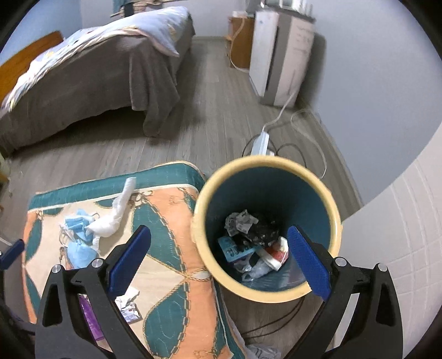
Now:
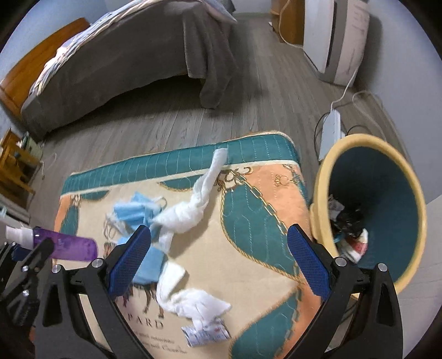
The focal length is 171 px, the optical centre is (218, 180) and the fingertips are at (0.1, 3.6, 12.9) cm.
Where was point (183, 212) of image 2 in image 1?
[105, 222]
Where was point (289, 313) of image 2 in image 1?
[180, 301]
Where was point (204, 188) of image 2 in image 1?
[119, 206]
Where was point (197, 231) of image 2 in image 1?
[117, 236]
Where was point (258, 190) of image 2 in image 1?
[156, 207]
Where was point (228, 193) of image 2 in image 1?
[136, 210]
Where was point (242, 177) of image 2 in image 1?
[146, 198]
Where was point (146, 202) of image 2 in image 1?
[85, 216]
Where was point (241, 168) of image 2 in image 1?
[146, 191]
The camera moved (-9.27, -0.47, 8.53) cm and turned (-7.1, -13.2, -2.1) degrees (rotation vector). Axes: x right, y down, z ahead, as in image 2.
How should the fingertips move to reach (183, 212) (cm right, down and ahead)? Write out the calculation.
Same point in image 1: (105, 222)
Lens distortion: too large to triangulate
Depth ≈ 19.5 cm
Right of the camera ≈ -4.2 cm
Down from the camera ≈ 3.8 cm
From the fingertips = (right, down, depth) - fingertips = (-4.2, 3.8, 19.5) - (0.1, 3.6, 12.9) = (-4.3, 0.2, 6.6) cm
Between the fingers? no
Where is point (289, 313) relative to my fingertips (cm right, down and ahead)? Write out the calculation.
Same point in image 1: (180, 301)
Lens distortion: too large to triangulate
Depth ≈ 13.9 cm
Right of the camera ≈ 8.1 cm
Down from the camera ≈ 15.3 cm
From the fingertips = (right, down, depth) - fingertips = (8.1, 15.3, 13.9) - (0.1, 3.6, 12.9) = (8.0, 11.7, 1.0) cm
Between the fingers? no
